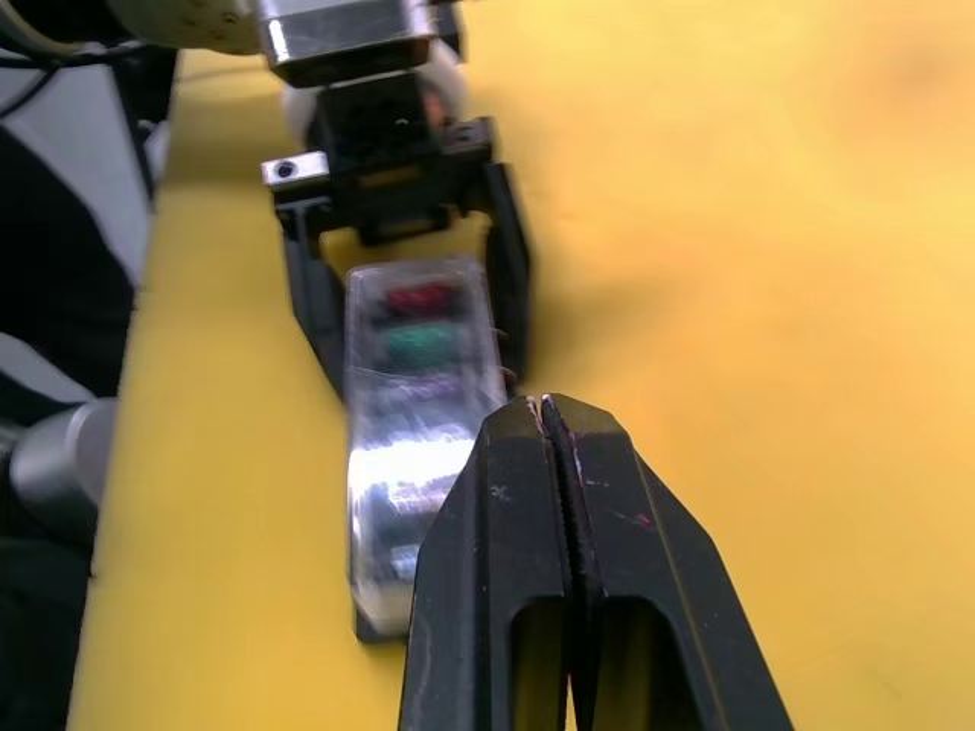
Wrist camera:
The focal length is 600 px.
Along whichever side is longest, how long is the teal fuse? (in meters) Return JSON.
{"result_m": 0.018}
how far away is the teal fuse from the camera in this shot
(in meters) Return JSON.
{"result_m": 0.158}
